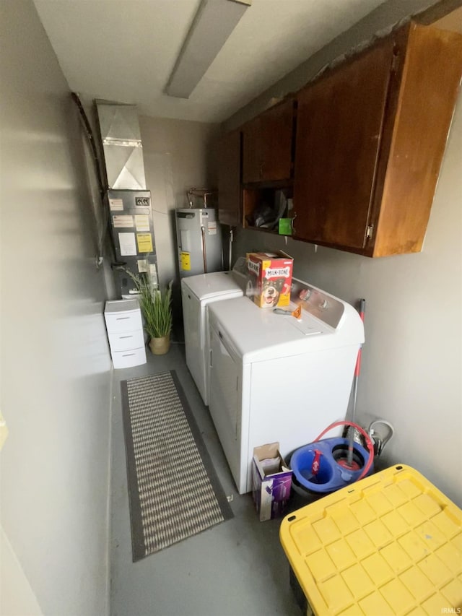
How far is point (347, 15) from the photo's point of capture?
4.43 ft

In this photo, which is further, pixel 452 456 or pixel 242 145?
pixel 242 145

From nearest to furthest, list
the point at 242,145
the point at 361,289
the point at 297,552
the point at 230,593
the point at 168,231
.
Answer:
the point at 297,552 < the point at 230,593 < the point at 361,289 < the point at 242,145 < the point at 168,231

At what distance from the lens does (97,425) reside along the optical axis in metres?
1.52

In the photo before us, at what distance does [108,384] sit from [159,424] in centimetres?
59

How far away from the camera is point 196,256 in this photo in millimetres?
3123

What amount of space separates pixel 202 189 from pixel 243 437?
2817 mm

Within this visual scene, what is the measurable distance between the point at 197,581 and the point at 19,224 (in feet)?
5.28

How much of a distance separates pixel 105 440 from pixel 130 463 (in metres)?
0.25

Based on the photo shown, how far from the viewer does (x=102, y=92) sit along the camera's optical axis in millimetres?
2285

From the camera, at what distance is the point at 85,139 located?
262 cm

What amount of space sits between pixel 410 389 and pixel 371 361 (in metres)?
0.25

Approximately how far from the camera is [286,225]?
5.57 ft

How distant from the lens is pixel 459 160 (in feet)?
3.50

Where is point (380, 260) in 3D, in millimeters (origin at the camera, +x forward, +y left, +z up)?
(1437, -786, 251)

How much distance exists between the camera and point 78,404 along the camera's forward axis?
3.74 ft

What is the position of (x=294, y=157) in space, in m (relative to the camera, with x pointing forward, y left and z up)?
(1.49, -0.35, 0.83)

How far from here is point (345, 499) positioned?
1163 millimetres

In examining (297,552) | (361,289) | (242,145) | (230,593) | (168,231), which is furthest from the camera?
(168,231)

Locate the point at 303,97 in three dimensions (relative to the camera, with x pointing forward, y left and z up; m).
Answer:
(1.36, -0.36, 1.05)

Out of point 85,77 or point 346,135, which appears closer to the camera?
point 346,135

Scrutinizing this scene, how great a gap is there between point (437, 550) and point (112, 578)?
1.37 metres

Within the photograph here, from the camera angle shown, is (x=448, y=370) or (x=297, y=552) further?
(x=448, y=370)
